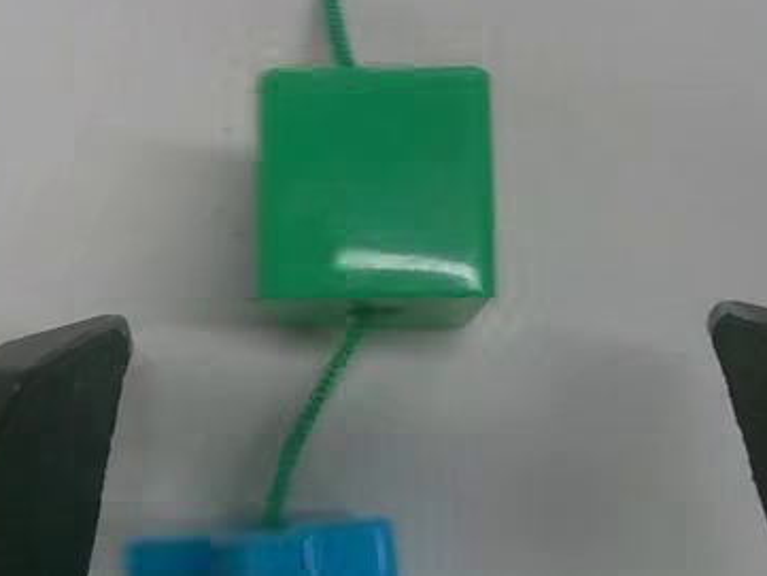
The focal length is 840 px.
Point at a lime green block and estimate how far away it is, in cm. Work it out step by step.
Pixel: (377, 156)
Edge pixels: (260, 197), (491, 197)
Apparent span = 491 - 260 = 231 px
Real span ~ 2.7 cm
Distance = focal length * real span / apparent span = 840 * 2.7 / 231 = 9.8 cm
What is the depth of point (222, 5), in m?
0.139
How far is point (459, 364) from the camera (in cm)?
12.1
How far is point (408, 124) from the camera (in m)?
0.100
